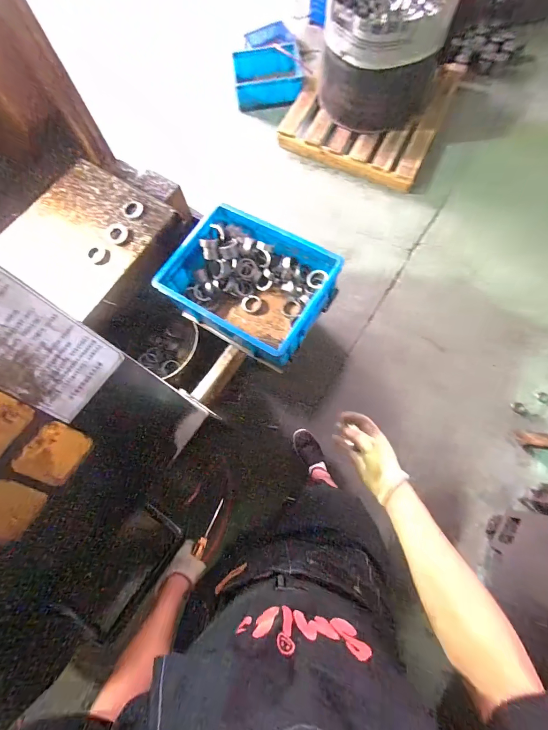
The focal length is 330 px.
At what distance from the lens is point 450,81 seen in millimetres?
1717

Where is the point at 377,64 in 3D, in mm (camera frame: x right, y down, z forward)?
(449, -1299, 1435)

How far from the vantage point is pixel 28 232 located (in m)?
0.753

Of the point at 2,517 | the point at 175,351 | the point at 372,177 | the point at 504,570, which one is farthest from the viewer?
the point at 372,177

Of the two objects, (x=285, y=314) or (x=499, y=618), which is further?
(x=285, y=314)

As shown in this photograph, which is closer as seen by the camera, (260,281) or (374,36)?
(260,281)

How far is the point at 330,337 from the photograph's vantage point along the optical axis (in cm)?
161.7

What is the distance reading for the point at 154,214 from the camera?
2.528 feet

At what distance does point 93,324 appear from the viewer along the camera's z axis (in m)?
0.724

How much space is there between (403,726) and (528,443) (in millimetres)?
1448

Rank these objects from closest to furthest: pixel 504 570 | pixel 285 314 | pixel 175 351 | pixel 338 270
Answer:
pixel 338 270, pixel 285 314, pixel 175 351, pixel 504 570

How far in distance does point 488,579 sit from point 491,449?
473mm

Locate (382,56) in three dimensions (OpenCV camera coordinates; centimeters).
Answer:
(46.5, -132.2, 141.9)

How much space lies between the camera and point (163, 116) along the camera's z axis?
66.94 inches

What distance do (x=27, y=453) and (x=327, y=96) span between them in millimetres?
2138

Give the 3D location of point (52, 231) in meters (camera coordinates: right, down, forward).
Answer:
(-0.506, -0.307, 0.759)

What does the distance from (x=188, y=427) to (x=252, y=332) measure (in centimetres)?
39.3

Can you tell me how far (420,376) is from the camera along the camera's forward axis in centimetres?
148.5

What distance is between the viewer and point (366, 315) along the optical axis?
158.1 cm

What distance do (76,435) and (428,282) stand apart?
1.557m

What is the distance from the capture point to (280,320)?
2.609 feet

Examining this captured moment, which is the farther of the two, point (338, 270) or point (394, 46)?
point (394, 46)

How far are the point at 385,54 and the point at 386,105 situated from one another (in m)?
0.255
